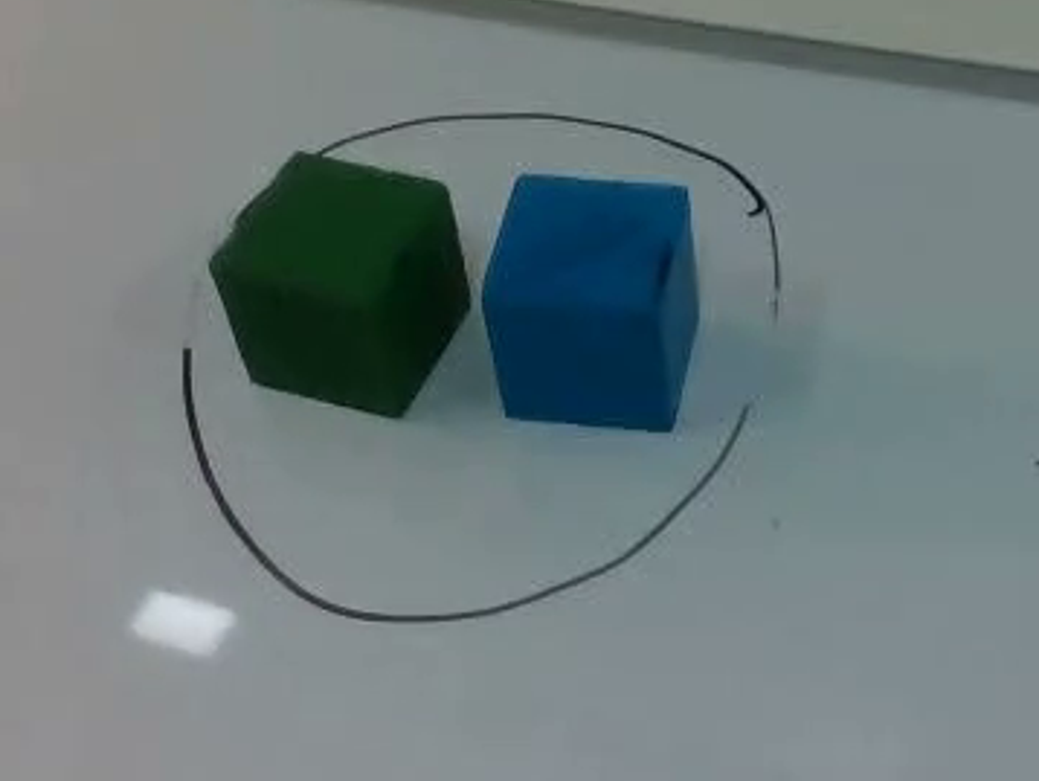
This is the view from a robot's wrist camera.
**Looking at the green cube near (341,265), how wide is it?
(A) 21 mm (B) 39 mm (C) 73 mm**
(C)

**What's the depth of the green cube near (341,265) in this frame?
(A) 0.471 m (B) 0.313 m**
(A)

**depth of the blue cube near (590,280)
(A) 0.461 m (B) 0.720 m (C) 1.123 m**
(A)

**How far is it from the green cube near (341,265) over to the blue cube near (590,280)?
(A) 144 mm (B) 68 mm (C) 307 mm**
(B)

